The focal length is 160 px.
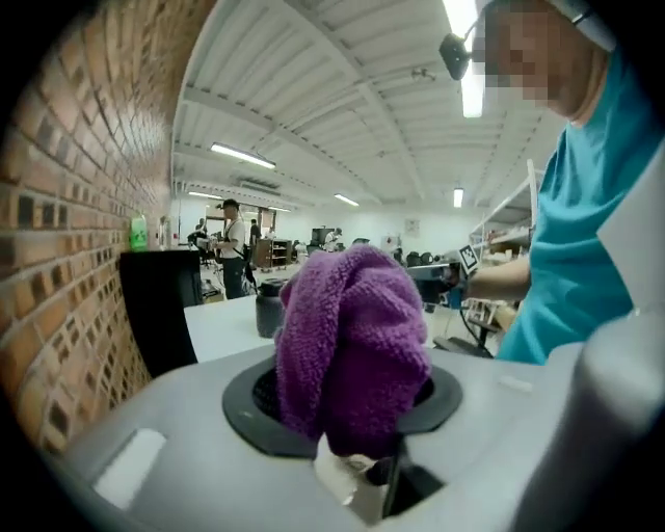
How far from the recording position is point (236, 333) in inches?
21.49

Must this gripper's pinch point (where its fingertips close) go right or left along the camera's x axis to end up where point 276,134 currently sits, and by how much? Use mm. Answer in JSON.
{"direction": "left", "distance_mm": 910}

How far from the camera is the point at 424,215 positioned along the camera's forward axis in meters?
4.557

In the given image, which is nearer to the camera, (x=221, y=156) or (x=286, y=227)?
(x=221, y=156)

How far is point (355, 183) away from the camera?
389.5cm

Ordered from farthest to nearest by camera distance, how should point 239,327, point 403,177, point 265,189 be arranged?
point 265,189
point 403,177
point 239,327

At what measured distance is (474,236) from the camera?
11.966ft

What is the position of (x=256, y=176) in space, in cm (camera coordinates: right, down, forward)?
(-226.8, -251.0, 387.4)

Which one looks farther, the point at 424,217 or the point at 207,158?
the point at 424,217

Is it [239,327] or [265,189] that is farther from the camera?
[265,189]

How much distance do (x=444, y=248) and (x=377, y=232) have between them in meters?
2.256

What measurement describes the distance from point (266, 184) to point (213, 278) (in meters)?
3.245

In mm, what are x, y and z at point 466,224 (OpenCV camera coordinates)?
(3935, -1176, 3882)

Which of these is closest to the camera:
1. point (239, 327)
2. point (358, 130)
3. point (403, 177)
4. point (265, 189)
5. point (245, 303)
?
point (239, 327)

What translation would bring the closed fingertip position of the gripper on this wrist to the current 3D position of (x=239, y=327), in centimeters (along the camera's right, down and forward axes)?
(-42.1, 22.3, 47.8)

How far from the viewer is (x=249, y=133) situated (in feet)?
6.681

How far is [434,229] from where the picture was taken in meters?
4.401

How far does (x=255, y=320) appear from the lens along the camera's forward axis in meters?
0.681

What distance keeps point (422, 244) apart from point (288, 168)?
4.480m

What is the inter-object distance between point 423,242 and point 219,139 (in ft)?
18.932

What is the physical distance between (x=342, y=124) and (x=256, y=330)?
276.2 cm

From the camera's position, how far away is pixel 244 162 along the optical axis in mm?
2990

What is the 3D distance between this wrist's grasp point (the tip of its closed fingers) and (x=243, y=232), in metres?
2.050

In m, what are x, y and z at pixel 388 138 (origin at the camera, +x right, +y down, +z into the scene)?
(0.862, -2.062, 2.114)

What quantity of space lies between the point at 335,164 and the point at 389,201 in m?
2.784

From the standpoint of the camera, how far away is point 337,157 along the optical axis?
293.9 centimetres

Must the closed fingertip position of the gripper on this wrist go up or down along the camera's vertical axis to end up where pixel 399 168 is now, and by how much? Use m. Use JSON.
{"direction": "up", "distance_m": 2.180}
